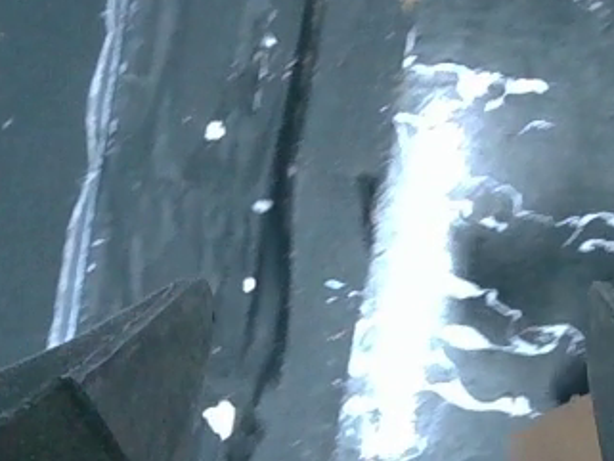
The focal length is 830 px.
Input: Using depth, how far is point <416, 356> from point <60, 324>?
Output: Around 12.8 cm.
Input: From where this photo was taken, how far away is point <588, 92>?
Output: 24.0 cm or so.
Input: Estimate the camera's range to point <416, 356>.
Output: About 26.4 cm from the camera.
